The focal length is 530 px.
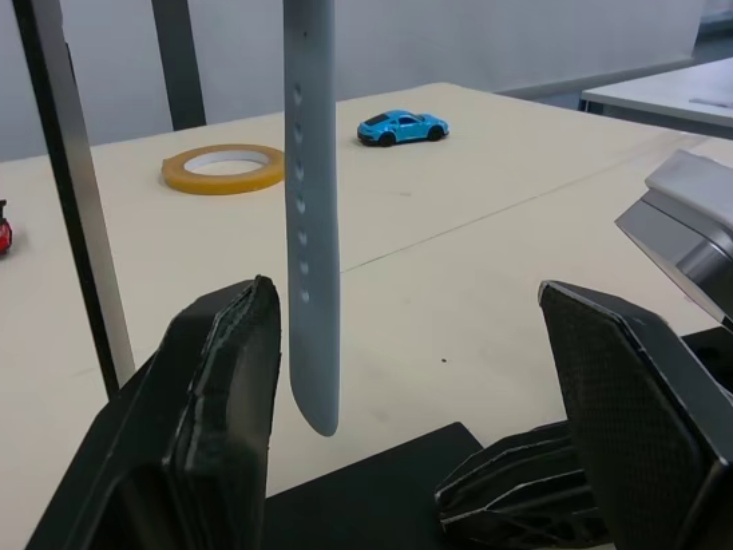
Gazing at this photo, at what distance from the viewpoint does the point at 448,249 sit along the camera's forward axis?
349 millimetres

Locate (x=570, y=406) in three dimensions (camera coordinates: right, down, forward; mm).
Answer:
(34, 22, 87)

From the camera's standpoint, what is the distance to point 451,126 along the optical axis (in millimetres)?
634

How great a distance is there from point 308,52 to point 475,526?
0.454 ft

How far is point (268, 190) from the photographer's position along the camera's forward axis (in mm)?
454

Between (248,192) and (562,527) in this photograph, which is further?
(248,192)

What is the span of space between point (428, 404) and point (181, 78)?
677 mm

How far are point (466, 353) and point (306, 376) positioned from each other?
15.1 centimetres

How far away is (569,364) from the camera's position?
0.088 meters

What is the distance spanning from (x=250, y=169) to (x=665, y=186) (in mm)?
426

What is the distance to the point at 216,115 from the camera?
0.789 meters

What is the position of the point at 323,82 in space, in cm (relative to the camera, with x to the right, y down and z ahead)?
(-0.8, -3.6, 9.7)

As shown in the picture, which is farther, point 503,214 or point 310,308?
point 503,214

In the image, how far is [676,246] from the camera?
119 millimetres

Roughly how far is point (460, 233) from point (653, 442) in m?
0.315

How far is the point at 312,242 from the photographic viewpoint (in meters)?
0.108

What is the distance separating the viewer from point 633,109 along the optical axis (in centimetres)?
91.0

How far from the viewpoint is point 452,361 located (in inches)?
9.80

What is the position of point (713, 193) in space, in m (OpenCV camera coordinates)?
(0.078, -0.018, 0.116)

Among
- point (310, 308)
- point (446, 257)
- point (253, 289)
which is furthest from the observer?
point (446, 257)

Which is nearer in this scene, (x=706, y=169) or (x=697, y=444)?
(x=697, y=444)

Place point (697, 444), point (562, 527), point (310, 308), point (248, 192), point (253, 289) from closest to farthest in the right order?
point (697, 444) → point (253, 289) → point (310, 308) → point (562, 527) → point (248, 192)

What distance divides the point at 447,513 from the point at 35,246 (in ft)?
1.121
